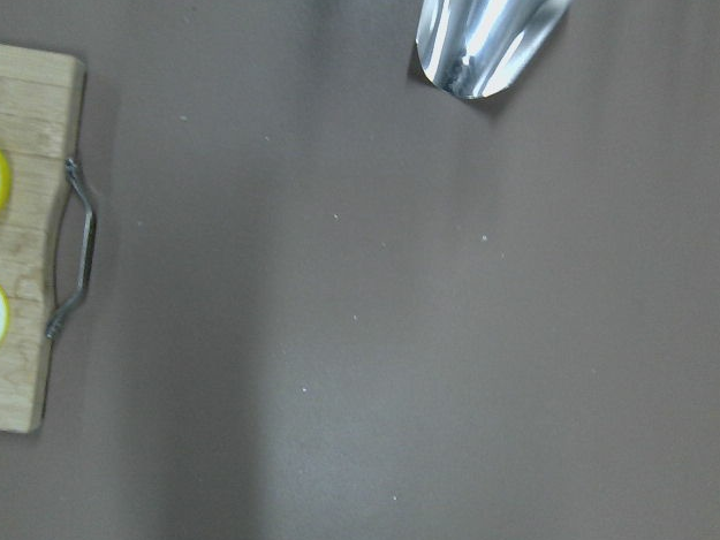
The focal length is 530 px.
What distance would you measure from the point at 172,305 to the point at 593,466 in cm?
31.5

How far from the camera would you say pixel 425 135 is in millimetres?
361

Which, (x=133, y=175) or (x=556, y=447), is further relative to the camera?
(x=556, y=447)

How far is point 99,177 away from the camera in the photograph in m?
0.35

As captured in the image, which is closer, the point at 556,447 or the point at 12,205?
the point at 12,205

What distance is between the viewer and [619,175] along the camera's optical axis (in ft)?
1.21

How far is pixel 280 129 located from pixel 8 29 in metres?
0.19

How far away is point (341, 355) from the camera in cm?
36.5

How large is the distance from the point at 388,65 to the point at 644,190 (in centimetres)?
19.8

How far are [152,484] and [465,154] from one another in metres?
0.31

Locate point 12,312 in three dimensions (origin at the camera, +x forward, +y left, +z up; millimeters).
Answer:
(335, 219, -27)

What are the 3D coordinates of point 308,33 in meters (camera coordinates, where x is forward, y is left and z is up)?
(0.354, 0.035, 0.157)

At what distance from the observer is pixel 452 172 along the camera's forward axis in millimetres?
364

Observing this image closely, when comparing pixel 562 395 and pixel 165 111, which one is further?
pixel 562 395

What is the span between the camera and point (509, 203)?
1.203 ft

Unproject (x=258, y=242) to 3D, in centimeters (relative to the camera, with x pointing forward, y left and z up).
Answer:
(35.8, 6.8, 1.9)

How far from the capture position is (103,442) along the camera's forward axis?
0.36 m

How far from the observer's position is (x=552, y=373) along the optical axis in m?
0.37

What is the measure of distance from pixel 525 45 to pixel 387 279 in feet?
0.58

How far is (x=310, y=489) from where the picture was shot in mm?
367

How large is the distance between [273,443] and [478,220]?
0.681 ft
